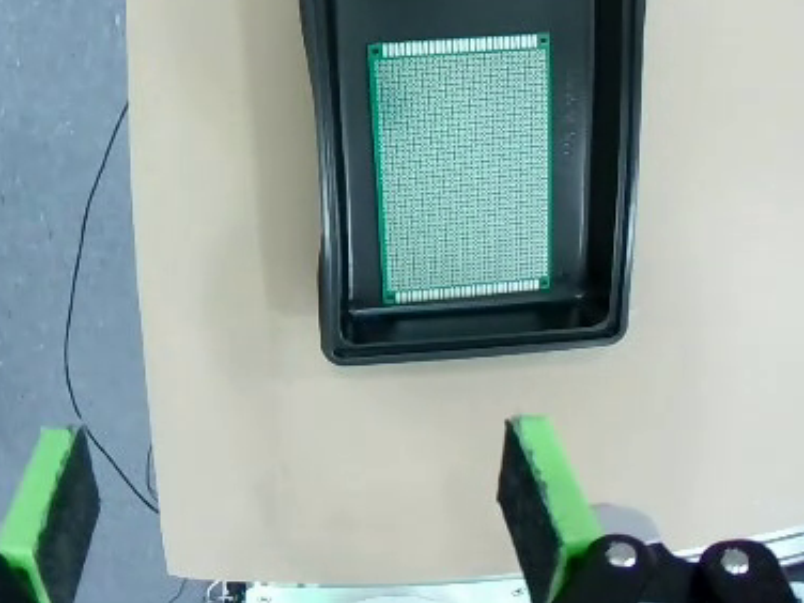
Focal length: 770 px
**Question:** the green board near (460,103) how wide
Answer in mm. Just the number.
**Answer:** 78

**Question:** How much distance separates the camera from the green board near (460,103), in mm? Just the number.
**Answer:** 325

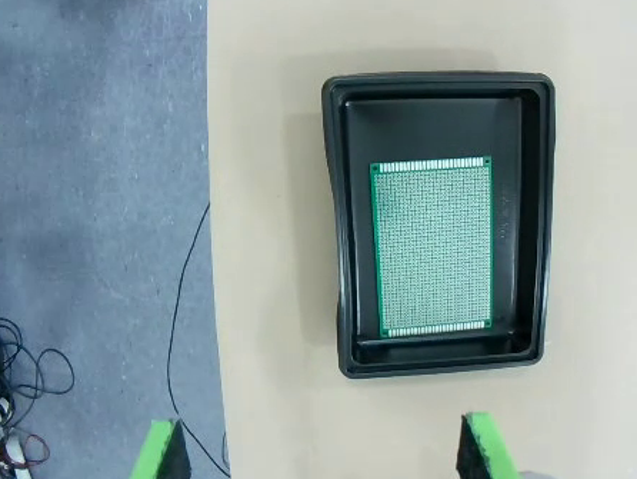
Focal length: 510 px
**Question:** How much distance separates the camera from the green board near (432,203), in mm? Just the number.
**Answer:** 325

